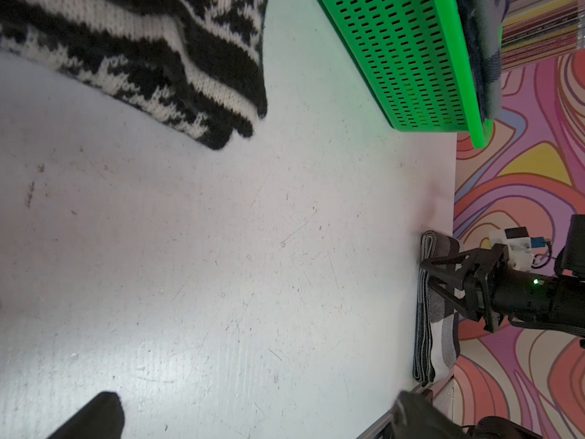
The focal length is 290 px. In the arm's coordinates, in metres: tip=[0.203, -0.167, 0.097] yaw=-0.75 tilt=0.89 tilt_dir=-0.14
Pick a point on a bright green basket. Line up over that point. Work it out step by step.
Bright green basket: at (399, 25)
Where the gripper would land: (140, 344)
Gap right in the image ≈ 0.190 m
Gap up in the image ≈ 0.218 m
Image right, in the arm's axes = (cos(yaw), sin(yaw)) = (cos(-0.75), sin(-0.75)) = (0.732, -0.682)
Image up, in the arm's axes = (-sin(yaw), cos(yaw)) = (0.682, 0.732)
Move = gap right × image right + gap up × image up = 0.190 × (0.732, -0.682) + 0.218 × (0.682, 0.732) = (0.288, 0.030) m
Target = tip + move = (0.203, -0.167) + (0.288, 0.030) = (0.491, -0.137) m
Distance to move = √(0.288² + 0.030²) = 0.290 m
Lined up to begin with (within 0.02 m)? 0.290 ≥ 0.02, so no
